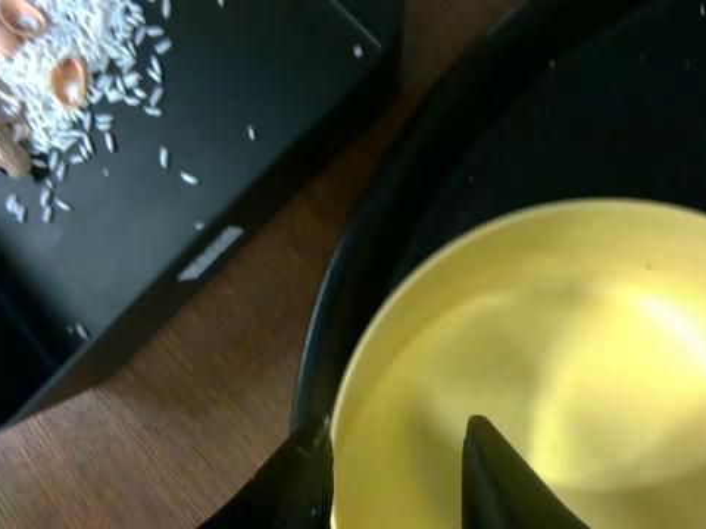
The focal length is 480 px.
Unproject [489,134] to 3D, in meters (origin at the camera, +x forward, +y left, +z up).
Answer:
(0.154, -0.045, 0.043)

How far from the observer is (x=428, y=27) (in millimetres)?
165

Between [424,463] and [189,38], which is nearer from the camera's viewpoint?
[424,463]

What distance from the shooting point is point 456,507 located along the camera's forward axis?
0.14m

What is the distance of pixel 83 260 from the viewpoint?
18.6 cm

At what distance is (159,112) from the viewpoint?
0.603ft

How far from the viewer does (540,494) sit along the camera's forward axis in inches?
2.41

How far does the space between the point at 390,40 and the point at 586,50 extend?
0.210ft

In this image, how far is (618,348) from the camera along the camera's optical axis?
0.13m

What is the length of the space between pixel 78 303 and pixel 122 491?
7.0 cm

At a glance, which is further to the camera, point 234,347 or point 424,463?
point 234,347

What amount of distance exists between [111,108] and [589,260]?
17.7 cm

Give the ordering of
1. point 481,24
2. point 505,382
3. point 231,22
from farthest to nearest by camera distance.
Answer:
point 231,22
point 481,24
point 505,382

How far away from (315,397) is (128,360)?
0.258ft

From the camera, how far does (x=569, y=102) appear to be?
149 millimetres

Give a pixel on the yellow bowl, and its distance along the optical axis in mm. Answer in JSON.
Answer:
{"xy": [612, 368], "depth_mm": 129}

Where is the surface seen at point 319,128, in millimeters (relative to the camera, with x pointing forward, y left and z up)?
(144, 10, 41)

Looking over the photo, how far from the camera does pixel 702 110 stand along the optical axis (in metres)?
0.14

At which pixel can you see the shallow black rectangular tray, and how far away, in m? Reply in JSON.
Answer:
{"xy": [261, 118], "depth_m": 0.174}
